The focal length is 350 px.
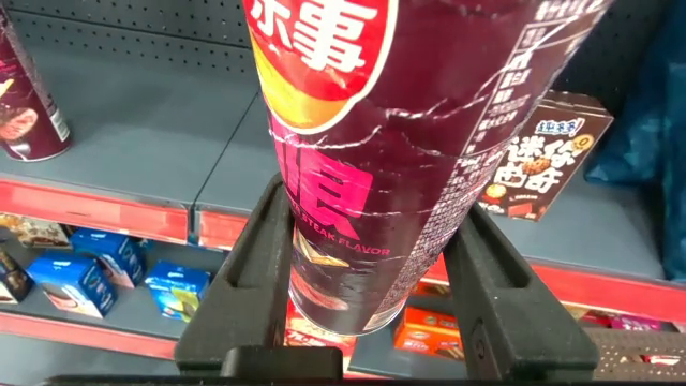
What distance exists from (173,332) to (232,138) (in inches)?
15.90

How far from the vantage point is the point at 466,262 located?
0.093 m

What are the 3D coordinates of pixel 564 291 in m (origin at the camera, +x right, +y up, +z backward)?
(0.249, -0.110, -0.387)

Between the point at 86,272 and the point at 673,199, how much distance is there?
0.811 meters

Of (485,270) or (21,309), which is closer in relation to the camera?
(485,270)

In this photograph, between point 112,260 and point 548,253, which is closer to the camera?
point 548,253

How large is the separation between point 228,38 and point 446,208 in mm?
569

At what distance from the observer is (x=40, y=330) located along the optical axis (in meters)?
0.603

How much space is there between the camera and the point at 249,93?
1.773ft

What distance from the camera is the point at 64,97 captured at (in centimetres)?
50.2

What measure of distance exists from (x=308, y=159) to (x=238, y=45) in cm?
55.9

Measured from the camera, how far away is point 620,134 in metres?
0.463

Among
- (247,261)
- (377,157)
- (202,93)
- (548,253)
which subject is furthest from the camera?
(202,93)

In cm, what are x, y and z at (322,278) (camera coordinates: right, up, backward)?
(-0.6, -2.6, -10.8)

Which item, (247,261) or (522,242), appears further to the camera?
(522,242)

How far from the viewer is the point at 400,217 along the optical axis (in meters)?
0.077

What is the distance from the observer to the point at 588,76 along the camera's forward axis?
0.528 metres

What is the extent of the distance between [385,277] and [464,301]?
2.2cm

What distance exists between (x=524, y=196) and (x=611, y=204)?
0.150 metres

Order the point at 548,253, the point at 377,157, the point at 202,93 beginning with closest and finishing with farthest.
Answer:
1. the point at 377,157
2. the point at 548,253
3. the point at 202,93

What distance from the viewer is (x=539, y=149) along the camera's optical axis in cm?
35.9

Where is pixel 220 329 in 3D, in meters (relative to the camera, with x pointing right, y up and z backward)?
(-0.024, -0.028, -0.070)

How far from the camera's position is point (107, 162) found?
42.3 cm
